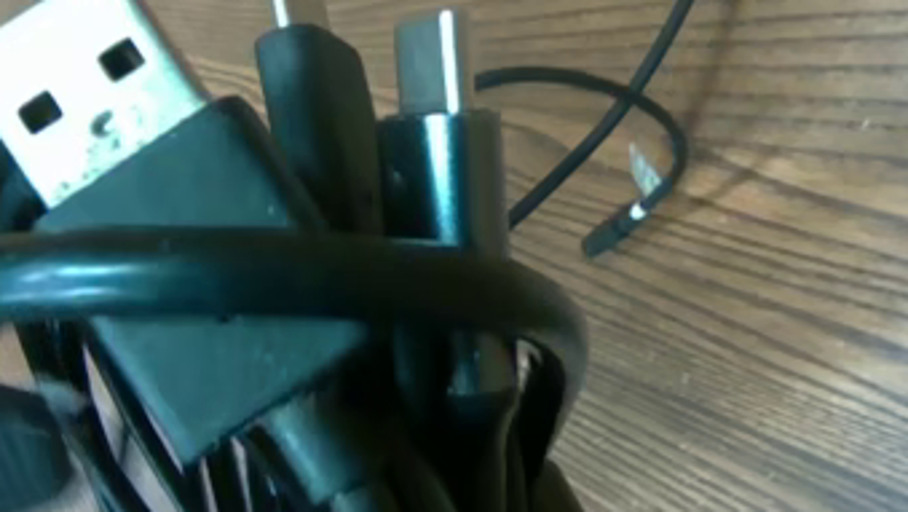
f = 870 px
* **grip width for the silver USB-A plug at 76,76:** 0.018 metres
* **camera-to-silver USB-A plug at 76,76 distance:** 0.086 metres
